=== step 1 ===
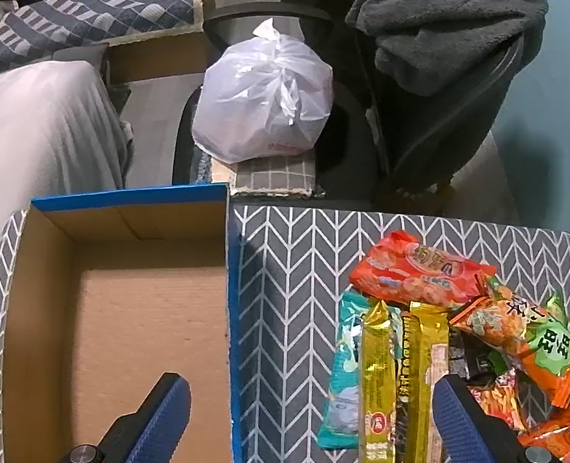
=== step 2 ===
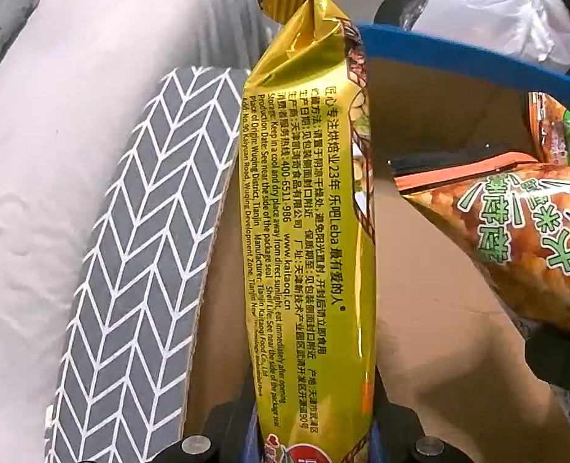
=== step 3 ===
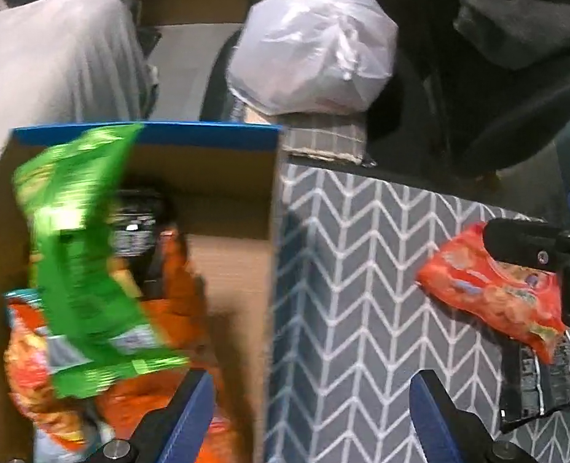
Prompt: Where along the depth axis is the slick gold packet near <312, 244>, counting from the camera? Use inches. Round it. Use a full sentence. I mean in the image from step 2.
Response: The photo places the slick gold packet near <312, 244> at a depth of 3 inches.

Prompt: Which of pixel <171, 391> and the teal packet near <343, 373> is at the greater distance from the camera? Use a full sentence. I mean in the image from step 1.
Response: Of pixel <171, 391> and the teal packet near <343, 373>, the camera is farther from the teal packet near <343, 373>.

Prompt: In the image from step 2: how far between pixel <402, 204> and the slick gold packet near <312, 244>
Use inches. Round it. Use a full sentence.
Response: The segment joining pixel <402, 204> and the slick gold packet near <312, 244> has a length of 8 inches.

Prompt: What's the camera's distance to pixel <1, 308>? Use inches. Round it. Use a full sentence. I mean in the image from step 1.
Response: Pixel <1, 308> appears at a camera distance of 15 inches.

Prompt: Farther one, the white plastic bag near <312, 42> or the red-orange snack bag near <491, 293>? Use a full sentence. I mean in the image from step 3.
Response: Of the white plastic bag near <312, 42> and the red-orange snack bag near <491, 293>, the more remote from the camera is the white plastic bag.

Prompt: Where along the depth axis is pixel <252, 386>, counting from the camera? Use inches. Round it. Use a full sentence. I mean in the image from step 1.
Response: The range from the camera to pixel <252, 386> is 14 inches.

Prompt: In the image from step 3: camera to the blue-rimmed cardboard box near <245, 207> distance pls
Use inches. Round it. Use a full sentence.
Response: In camera coordinates, the blue-rimmed cardboard box near <245, 207> has a depth of 13 inches.

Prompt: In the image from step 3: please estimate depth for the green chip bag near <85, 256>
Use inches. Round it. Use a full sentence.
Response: The distance between the lens and the green chip bag near <85, 256> is 6 inches.

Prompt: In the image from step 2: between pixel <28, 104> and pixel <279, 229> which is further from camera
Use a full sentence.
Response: Of pixel <28, 104> and pixel <279, 229>, the more distant from the viewpoint is pixel <28, 104>.

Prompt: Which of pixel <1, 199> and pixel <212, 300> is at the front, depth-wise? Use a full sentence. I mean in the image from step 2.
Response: Of pixel <1, 199> and pixel <212, 300>, the lower depth value goes to pixel <212, 300>.

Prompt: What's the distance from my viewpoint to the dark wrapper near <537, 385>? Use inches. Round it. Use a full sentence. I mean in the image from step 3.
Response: From the lens, the dark wrapper near <537, 385> is about 10 inches away.

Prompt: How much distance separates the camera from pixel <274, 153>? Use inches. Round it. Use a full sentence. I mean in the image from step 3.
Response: Along the camera's viewing axis, pixel <274, 153> is 10 inches out.

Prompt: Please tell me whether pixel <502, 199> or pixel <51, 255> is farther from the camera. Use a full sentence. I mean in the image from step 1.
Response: Ranking pixel <502, 199> and pixel <51, 255> by depth, the farther comes out as pixel <502, 199>.

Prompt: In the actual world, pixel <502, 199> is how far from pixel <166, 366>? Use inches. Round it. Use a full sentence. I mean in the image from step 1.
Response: As the crow flies, pixel <502, 199> to pixel <166, 366> is 33 inches.

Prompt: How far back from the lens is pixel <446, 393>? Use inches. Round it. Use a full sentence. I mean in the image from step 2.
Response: In camera coordinates, pixel <446, 393> has a depth of 8 inches.

